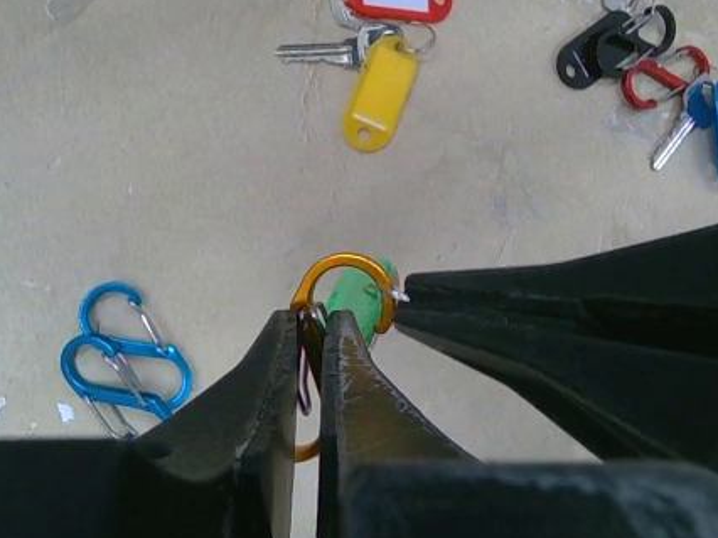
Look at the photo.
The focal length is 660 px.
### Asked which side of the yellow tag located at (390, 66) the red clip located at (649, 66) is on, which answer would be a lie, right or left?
left

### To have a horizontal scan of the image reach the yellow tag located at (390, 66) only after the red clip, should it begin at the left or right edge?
right

